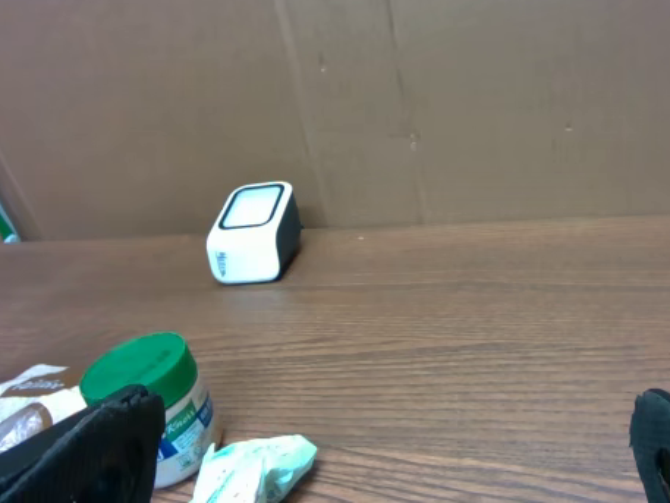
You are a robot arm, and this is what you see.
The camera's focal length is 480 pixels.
To bring the tool in line with the jar at (151,361), nudge it left.
Relative to the camera, the jar at (151,361) sits at a depth of 309 mm.
